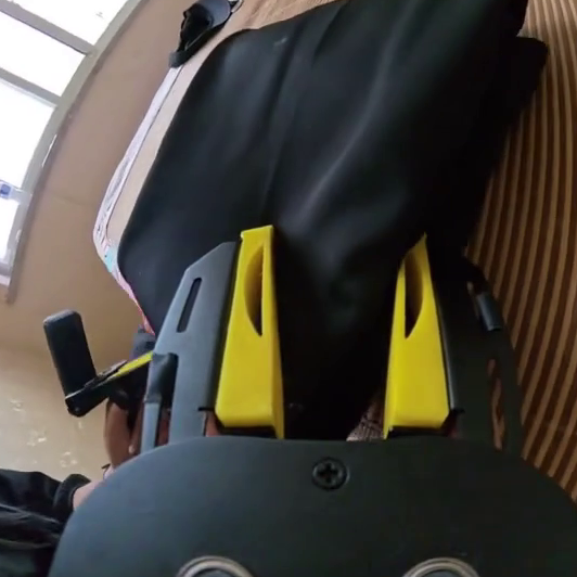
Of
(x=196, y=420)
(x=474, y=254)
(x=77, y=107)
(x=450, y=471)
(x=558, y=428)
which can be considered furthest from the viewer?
(x=77, y=107)

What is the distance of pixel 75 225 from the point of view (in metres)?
1.363

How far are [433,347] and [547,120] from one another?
177 mm

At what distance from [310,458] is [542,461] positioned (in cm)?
14.8

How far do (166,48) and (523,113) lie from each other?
6.140ft

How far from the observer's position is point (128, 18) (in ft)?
3.652

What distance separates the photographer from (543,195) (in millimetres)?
127

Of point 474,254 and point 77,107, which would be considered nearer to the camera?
point 474,254

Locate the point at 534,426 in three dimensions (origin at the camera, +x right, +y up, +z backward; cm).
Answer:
(12.1, -7.7, -11.6)

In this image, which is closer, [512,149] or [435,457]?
[435,457]

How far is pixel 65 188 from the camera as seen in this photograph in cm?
128.1

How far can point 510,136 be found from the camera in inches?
5.58

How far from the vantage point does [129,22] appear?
3.688 ft

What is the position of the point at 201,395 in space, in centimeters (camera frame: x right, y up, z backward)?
(-2.1, -2.6, -7.0)

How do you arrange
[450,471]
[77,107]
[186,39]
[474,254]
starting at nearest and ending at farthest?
1. [450,471]
2. [474,254]
3. [186,39]
4. [77,107]

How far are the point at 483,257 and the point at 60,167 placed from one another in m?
1.763

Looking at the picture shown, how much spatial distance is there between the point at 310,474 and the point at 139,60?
190.4 centimetres

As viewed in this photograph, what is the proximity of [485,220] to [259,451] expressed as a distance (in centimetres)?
17.0

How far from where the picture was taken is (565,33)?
107 mm

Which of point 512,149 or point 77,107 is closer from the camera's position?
point 512,149

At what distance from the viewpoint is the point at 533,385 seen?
0.121m

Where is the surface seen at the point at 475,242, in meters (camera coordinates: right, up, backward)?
(0.109, 0.024, -0.154)

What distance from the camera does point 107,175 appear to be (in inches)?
54.35
